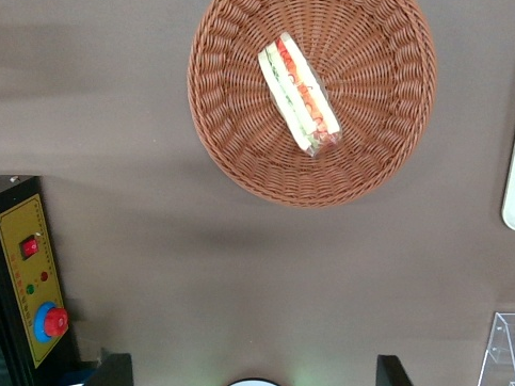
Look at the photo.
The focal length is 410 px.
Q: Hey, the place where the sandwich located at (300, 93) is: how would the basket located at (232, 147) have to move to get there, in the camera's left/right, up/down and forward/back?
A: 8.5 cm to the right, 4.4 cm up, 8.3 cm back.
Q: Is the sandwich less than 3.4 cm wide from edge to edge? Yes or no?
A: No.
